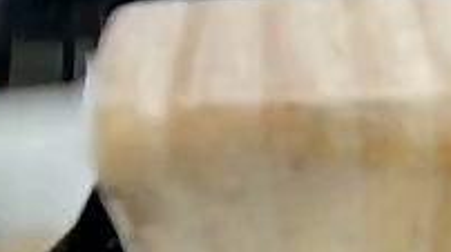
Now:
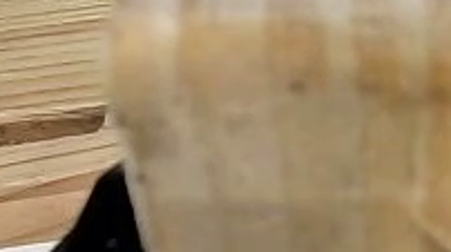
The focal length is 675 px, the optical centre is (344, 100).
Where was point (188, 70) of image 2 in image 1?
moved
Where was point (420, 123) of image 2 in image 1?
moved
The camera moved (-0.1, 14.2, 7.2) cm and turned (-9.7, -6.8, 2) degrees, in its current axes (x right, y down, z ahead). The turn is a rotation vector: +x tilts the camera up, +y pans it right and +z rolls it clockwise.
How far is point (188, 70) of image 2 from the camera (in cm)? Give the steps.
Same point in image 1: it moved, so can't triangulate
Estimated depth ≈ 5.5 cm
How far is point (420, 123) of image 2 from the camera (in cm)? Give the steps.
Same point in image 1: it moved, so can't triangulate
Estimated depth ≈ 5.7 cm
